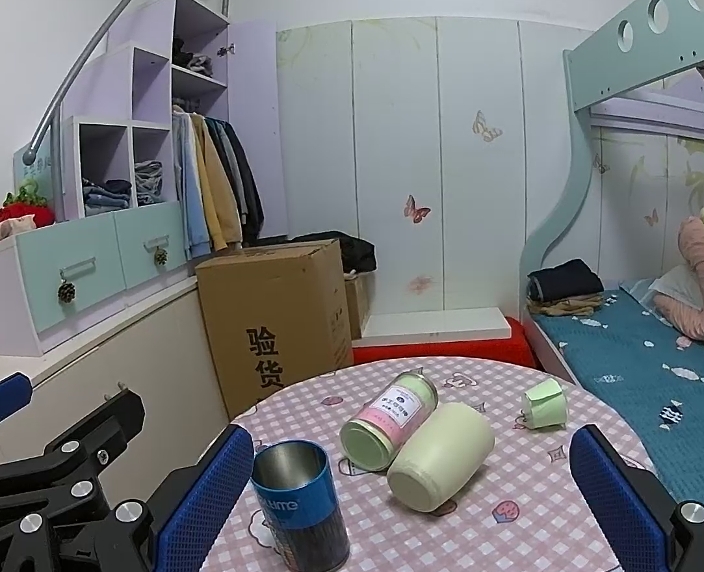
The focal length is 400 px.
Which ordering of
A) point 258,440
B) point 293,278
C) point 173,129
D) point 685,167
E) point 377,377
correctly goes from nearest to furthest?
point 258,440
point 377,377
point 293,278
point 173,129
point 685,167

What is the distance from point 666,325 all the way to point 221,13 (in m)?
2.60

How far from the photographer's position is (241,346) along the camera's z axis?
133.2 centimetres

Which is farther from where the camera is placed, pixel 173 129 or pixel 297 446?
pixel 173 129

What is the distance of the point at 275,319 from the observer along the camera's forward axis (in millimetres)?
1278

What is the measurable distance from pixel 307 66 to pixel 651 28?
1.49 metres

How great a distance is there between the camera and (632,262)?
1.68 m

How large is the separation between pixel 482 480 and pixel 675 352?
1209mm

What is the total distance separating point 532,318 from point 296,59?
1.67m

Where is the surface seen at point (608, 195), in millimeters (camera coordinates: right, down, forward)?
(1226, -472, 1628)

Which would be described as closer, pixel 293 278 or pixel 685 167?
pixel 293 278

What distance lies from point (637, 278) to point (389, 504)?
1.97 meters

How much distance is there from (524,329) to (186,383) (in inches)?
58.27

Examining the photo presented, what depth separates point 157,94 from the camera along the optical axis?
1.29 metres

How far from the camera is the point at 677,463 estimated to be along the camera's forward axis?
595mm

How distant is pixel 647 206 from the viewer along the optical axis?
158.9 centimetres

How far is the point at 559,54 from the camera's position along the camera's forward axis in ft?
4.94

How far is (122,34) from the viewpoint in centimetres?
124.7

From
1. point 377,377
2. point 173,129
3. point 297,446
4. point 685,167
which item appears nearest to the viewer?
point 297,446

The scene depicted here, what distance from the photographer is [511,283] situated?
184.1 centimetres

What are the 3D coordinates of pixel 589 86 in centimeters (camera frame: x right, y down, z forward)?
(95.0, -87.0, 130.8)

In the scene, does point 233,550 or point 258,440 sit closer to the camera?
point 233,550

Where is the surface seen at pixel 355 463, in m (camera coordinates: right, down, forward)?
(-0.001, 0.207, 0.436)
